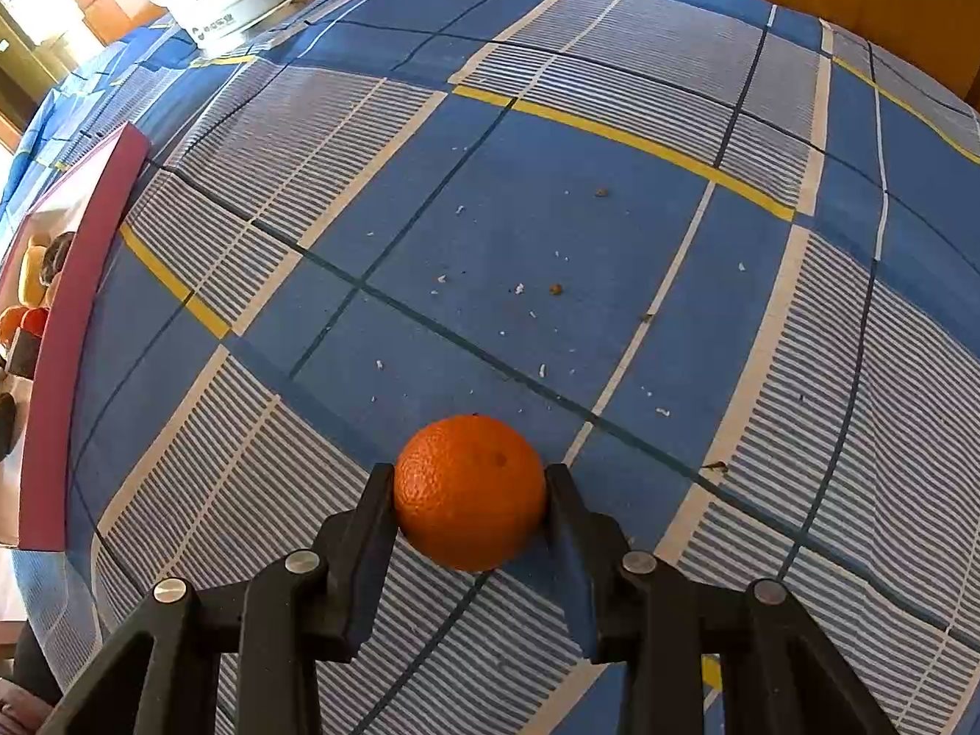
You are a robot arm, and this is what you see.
[INFO] the orange @ (468, 486) width, estimated: 36 mm.
